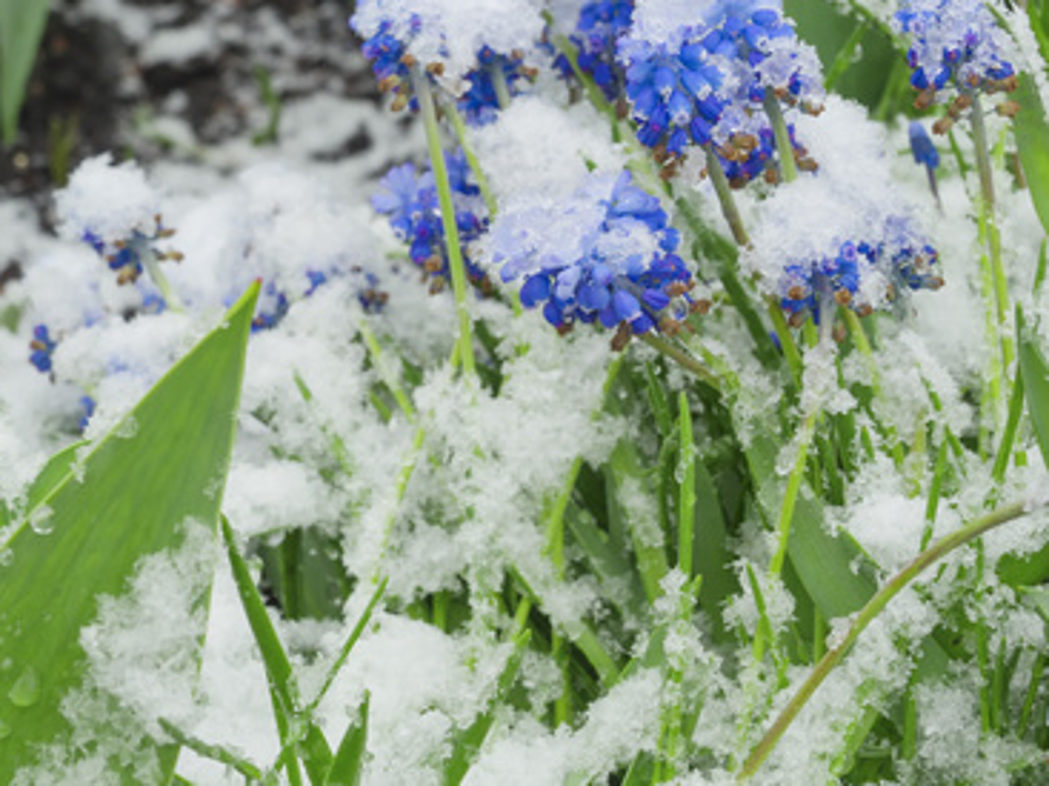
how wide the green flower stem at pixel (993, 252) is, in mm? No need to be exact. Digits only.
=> 3
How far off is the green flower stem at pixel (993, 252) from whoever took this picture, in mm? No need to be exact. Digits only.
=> 486
